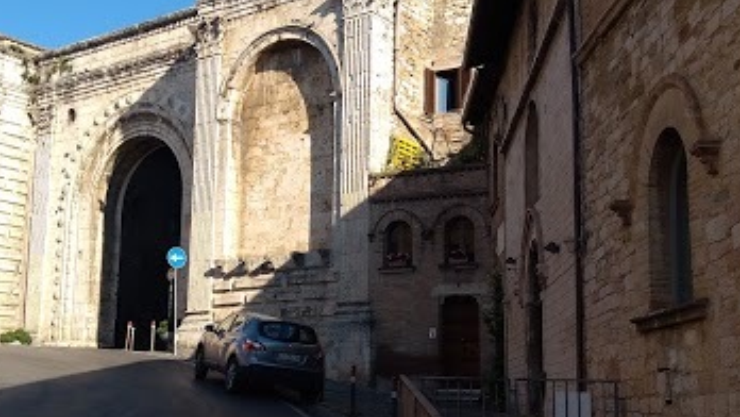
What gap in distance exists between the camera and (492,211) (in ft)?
80.3

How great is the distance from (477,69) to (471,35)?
310cm

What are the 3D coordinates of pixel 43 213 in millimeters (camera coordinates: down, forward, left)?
(215, 41304, 13166)

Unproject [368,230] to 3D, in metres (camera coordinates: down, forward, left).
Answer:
(0.64, 29.19, 0.03)

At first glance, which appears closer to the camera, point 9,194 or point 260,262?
point 260,262

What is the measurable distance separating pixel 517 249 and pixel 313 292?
13.4 metres

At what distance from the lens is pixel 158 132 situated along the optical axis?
38.4m

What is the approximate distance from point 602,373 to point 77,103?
34365 millimetres

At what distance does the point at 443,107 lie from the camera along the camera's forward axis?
1299 inches

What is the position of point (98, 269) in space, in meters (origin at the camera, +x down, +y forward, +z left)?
(2.40, 40.60, 10.76)

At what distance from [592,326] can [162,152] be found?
107ft

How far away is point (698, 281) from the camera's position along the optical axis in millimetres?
7879

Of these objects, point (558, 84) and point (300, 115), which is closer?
point (558, 84)

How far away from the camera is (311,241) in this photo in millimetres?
32049

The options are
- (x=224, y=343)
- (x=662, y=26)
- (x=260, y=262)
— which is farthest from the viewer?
(x=260, y=262)

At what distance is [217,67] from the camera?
34.6m

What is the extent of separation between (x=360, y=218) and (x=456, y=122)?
4.94m

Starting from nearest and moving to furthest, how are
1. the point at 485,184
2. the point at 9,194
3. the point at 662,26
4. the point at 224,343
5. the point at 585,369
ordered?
the point at 662,26 < the point at 585,369 < the point at 224,343 < the point at 485,184 < the point at 9,194

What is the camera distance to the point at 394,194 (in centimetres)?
2896

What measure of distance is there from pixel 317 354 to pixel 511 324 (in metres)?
4.34

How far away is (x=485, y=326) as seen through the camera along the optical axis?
2669 cm

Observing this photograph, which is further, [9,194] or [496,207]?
[9,194]

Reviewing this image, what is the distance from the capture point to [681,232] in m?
8.83
